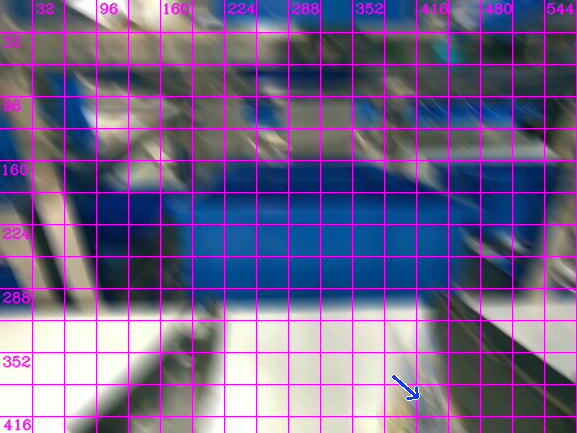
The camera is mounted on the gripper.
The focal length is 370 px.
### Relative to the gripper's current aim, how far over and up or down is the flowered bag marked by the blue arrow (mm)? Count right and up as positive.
(88, -202)

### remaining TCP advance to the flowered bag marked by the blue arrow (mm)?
108

